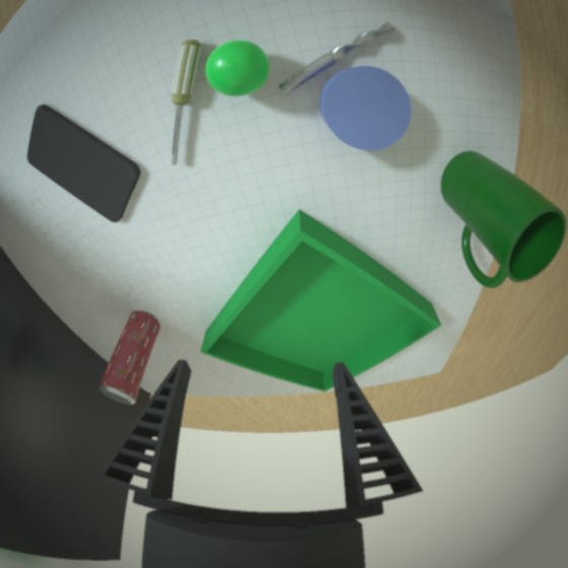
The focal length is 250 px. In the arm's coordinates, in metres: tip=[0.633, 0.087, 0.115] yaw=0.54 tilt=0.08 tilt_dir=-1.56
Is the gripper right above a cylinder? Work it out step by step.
Cylinder: pixel (365, 108)
Where the gripper would land: (275, 219)
Error right in the picture ~ 0.062 m
Error up in the picture ~ 0.110 m
Picture right, in the arm's axes = (cos(yaw), sin(yaw)) = (cos(0.54), sin(0.54)) = (0.858, 0.514)
Picture up, in the arm's axes = (-sin(yaw), cos(yaw)) = (-0.514, 0.858)
Move = error right * picture right + error up * picture up = 0.062 * (0.858, 0.514) + 0.110 * (-0.514, 0.858) = (-0.003, 0.126) m
Goal = tip + move = (0.633, 0.087) + (-0.003, 0.126) = (0.630, 0.213) m
Distance to move = sqrt((-0.003)**2 + 0.126**2) = 0.126 m
Lined up (within 0.02 m)? 0.126 >= 0.02, so no
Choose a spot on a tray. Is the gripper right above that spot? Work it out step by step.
Tray: pixel (316, 310)
Where the gripper would land: (275, 219)
Error right in the picture ~ 0.053 m
Error up in the picture ~ -0.126 m
Picture right, in the arm's axes = (cos(yaw), sin(yaw)) = (cos(0.54), sin(0.54)) = (0.858, 0.514)
Picture up, in the arm's axes = (-sin(yaw), cos(yaw)) = (-0.514, 0.858)
Move = error right * picture right + error up * picture up = 0.053 * (0.858, 0.514) + (-0.126) * (-0.514, 0.858) = (0.110, -0.081) m
Goal = tip + move = (0.633, 0.087) + (0.110, -0.081) = (0.743, 0.006) m
Distance to move = sqrt(0.110**2 + (-0.081)**2) = 0.137 m
Lined up (within 0.02 m)? 0.137 >= 0.02, so no
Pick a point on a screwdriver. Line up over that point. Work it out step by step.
Screwdriver: pixel (184, 85)
Where the gripper would land: (275, 219)
Error right in the picture ~ -0.066 m
Error up in the picture ~ 0.127 m
Picture right, in the arm's axes = (cos(yaw), sin(yaw)) = (cos(0.54), sin(0.54)) = (0.858, 0.514)
Picture up, in the arm's axes = (-sin(yaw), cos(yaw)) = (-0.514, 0.858)
Move = error right * picture right + error up * picture up = -0.066 * (0.858, 0.514) + 0.127 * (-0.514, 0.858) = (-0.122, 0.075) m
Goal = tip + move = (0.633, 0.087) + (-0.122, 0.075) = (0.511, 0.162) m
Distance to move = sqrt((-0.122)**2 + 0.075**2) = 0.143 m
Lined up already (within 0.02 m)? 0.143 >= 0.02, so no
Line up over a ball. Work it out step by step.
Ball: pixel (237, 68)
Where the gripper would land: (275, 219)
Error right in the picture ~ -0.020 m
Error up in the picture ~ 0.133 m
Picture right, in the arm's axes = (cos(yaw), sin(yaw)) = (cos(0.54), sin(0.54)) = (0.858, 0.514)
Picture up, in the arm's axes = (-sin(yaw), cos(yaw)) = (-0.514, 0.858)
Move = error right * picture right + error up * picture up = -0.020 * (0.858, 0.514) + 0.133 * (-0.514, 0.858) = (-0.086, 0.104) m
Goal = tip + move = (0.633, 0.087) + (-0.086, 0.104) = (0.547, 0.191) m
Distance to move = sqrt((-0.086)**2 + 0.104**2) = 0.135 m
Lined up already (within 0.02 m)? 0.135 >= 0.02, so no
